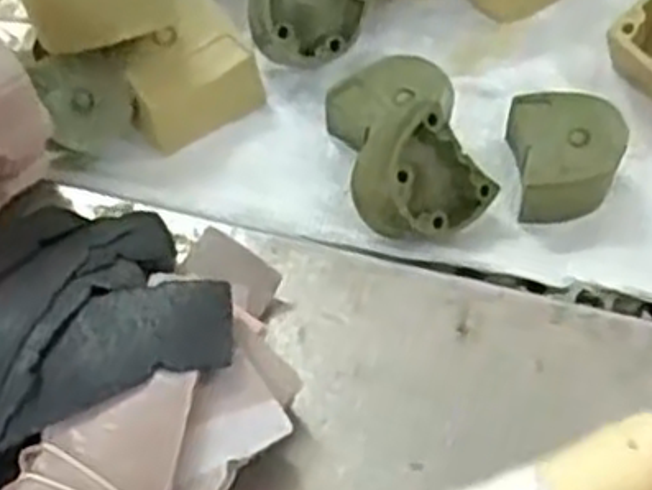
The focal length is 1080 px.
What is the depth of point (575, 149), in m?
0.404
